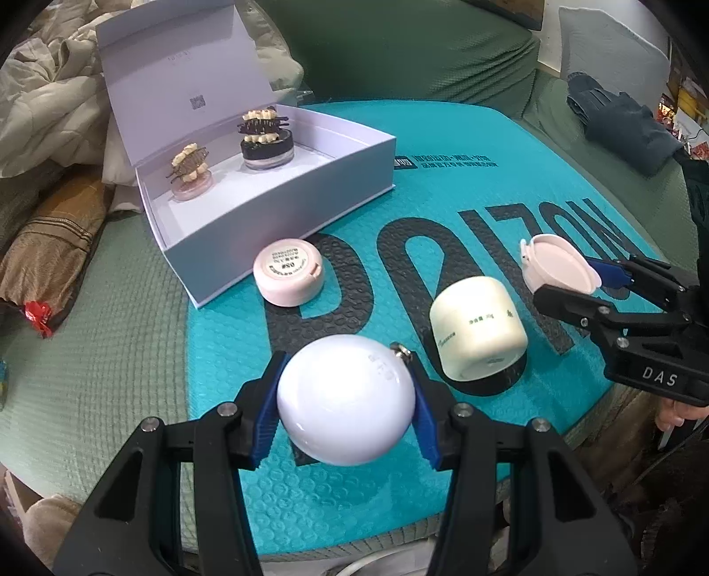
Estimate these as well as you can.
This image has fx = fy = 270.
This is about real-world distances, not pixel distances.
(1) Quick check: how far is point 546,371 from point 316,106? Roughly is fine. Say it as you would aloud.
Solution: fifty-seven centimetres
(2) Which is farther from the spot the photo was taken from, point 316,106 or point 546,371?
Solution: point 316,106
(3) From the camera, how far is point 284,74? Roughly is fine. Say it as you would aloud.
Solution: thirty-nine centimetres
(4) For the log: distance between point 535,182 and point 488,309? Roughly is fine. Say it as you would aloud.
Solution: thirty-three centimetres
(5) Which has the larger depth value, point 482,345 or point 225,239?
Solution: point 225,239
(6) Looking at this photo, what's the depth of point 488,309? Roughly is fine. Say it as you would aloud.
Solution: thirteen centimetres
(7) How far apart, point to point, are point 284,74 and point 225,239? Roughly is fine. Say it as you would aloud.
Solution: forty-two centimetres
